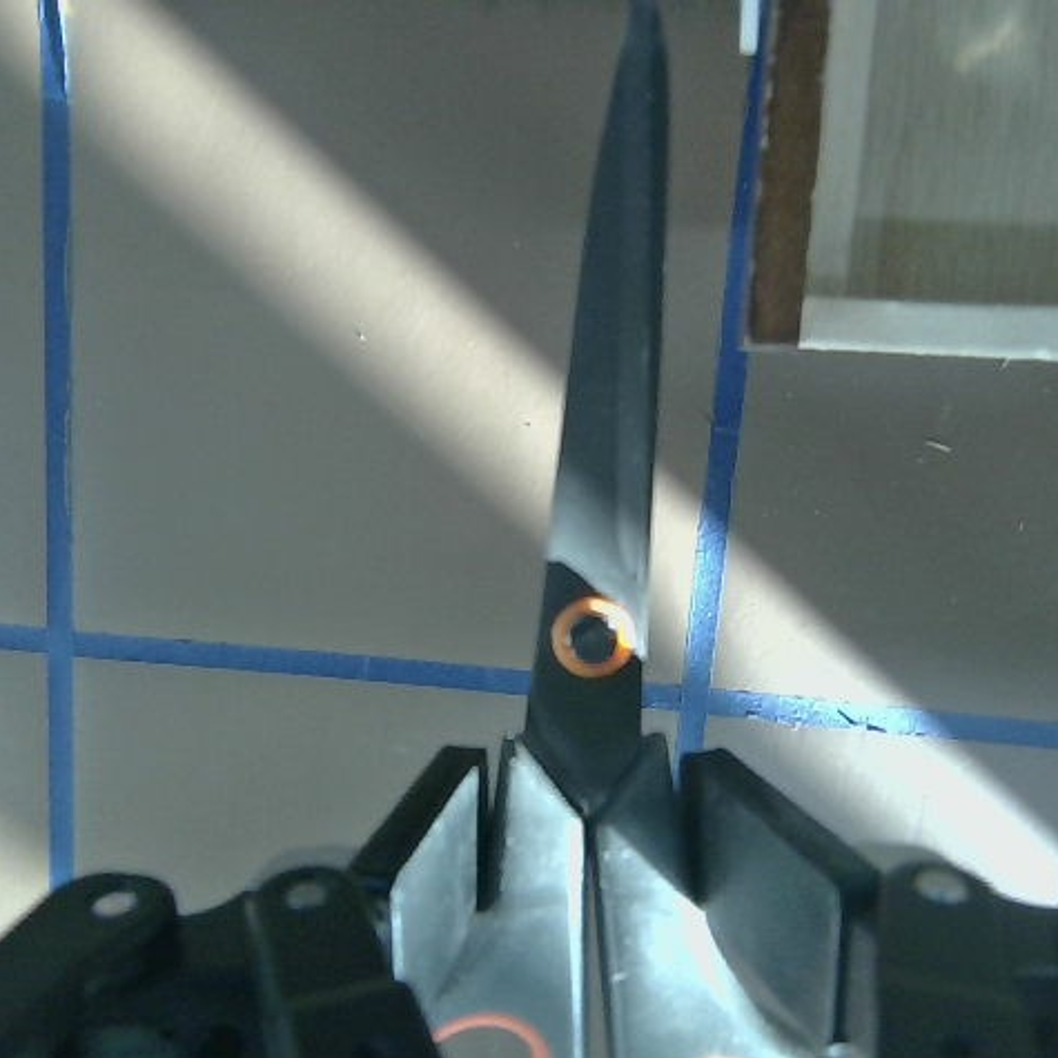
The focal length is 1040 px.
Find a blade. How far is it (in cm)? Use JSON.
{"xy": [586, 733], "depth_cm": 13.7}
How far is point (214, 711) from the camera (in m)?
0.39
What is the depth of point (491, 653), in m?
0.38
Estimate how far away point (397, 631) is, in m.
0.38
